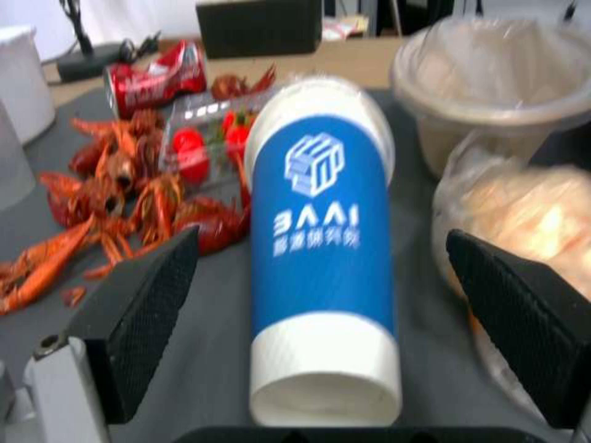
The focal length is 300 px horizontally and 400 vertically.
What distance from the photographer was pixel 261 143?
0.164 m

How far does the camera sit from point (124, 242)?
0.188m

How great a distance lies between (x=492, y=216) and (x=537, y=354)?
0.073 metres

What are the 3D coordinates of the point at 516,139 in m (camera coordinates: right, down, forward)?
(0.138, -0.039, 0.186)

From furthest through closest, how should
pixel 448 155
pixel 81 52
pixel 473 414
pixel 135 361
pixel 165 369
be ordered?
pixel 81 52 > pixel 448 155 > pixel 165 369 > pixel 473 414 > pixel 135 361

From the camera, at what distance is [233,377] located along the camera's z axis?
155 millimetres

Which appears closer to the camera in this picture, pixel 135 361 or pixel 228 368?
pixel 135 361

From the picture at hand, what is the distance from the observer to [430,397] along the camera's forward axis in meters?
0.139

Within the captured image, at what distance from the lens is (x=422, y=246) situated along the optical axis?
0.666 ft

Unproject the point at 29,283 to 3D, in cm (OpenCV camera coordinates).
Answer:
(-17.7, 3.0, 19.7)

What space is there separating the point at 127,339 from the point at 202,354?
0.099 m

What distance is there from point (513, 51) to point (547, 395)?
0.271 meters

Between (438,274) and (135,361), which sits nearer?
(135,361)

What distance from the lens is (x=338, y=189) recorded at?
128 mm

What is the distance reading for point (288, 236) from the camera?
0.396 ft

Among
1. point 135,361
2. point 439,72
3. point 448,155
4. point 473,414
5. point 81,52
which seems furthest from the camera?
point 81,52

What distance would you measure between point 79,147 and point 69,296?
0.238 metres

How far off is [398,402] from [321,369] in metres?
0.034

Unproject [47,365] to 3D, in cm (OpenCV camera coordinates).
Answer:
(-5.1, 2.2, 6.1)

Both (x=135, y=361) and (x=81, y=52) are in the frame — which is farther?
(x=81, y=52)

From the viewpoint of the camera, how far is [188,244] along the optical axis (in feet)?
0.355

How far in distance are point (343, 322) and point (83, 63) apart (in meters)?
0.723

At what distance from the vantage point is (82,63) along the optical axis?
1.969 ft
